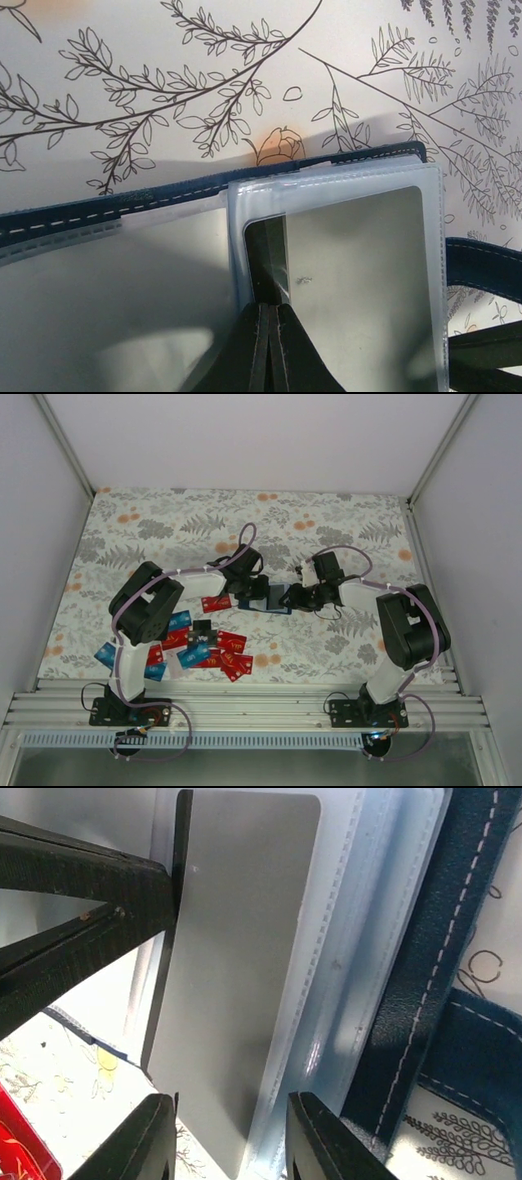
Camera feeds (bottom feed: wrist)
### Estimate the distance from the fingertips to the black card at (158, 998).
1.9 inches

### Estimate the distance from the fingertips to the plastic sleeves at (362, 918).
2.0 inches

